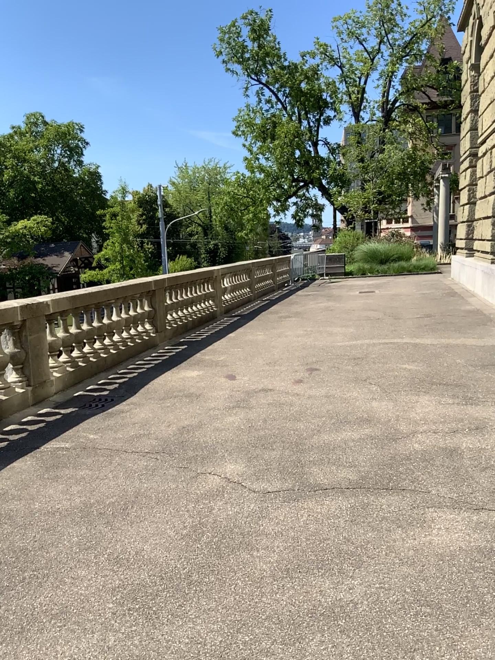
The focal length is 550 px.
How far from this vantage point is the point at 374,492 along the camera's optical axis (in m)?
3.19

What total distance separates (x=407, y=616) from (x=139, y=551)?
1306 millimetres

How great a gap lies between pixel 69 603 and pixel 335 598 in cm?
114

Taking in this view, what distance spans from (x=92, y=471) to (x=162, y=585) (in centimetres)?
147

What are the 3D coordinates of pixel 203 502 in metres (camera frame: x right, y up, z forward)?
(-0.25, -1.05, 3.21)

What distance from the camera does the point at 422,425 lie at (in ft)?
13.8

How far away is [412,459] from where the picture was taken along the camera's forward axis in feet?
11.9

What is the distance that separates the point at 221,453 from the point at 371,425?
4.01 feet

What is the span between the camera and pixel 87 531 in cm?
297

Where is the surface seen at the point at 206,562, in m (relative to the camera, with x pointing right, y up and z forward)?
(-0.19, -1.14, 2.61)

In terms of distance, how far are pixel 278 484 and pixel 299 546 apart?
71 cm

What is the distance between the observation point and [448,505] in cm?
298

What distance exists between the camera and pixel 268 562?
8.48 feet

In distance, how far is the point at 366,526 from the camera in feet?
9.30

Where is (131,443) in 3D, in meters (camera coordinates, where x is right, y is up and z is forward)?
(-0.91, -0.95, 4.33)

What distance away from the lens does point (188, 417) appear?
196 inches

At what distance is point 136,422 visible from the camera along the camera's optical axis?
4.95 metres
